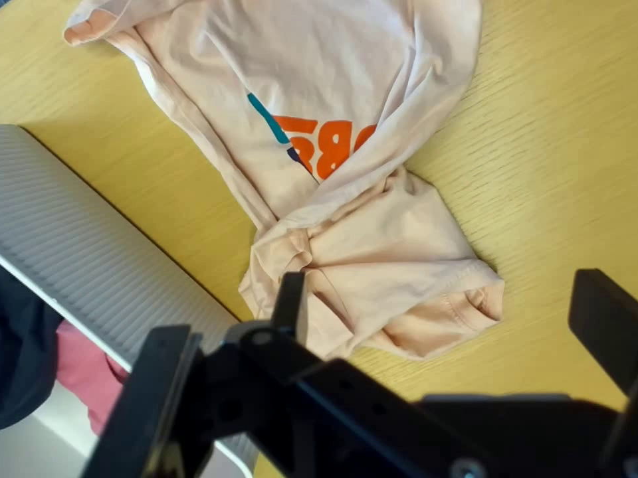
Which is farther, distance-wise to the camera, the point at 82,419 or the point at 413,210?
the point at 82,419

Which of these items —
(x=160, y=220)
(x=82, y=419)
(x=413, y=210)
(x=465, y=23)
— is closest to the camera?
(x=465, y=23)

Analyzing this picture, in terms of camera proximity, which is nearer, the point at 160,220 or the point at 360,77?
the point at 360,77

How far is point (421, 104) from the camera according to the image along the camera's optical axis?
1.307ft

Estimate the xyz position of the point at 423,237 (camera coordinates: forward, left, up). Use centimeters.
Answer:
(43.6, -9.5, 0.2)

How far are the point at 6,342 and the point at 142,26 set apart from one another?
299 mm

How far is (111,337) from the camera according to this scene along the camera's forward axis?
0.358 metres

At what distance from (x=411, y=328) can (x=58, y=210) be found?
327 mm

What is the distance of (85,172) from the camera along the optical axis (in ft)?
1.606

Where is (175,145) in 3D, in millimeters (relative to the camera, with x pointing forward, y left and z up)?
(465, 133, 87)

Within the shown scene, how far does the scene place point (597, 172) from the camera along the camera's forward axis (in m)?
0.407

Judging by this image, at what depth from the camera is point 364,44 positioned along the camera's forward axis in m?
0.409

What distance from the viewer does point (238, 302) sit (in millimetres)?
504

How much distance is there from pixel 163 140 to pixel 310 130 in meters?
0.141

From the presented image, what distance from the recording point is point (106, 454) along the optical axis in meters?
0.084

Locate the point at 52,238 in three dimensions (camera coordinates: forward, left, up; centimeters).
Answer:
(39.3, 20.5, 0.1)

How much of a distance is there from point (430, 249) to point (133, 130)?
0.970 feet

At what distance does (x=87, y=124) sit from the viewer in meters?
0.474

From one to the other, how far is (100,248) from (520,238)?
1.208 feet

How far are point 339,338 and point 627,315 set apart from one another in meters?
0.326

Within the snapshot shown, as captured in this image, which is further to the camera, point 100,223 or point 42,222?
point 100,223

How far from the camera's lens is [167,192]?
48.1cm

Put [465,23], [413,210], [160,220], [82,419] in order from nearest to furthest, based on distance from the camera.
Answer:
[465,23], [413,210], [160,220], [82,419]
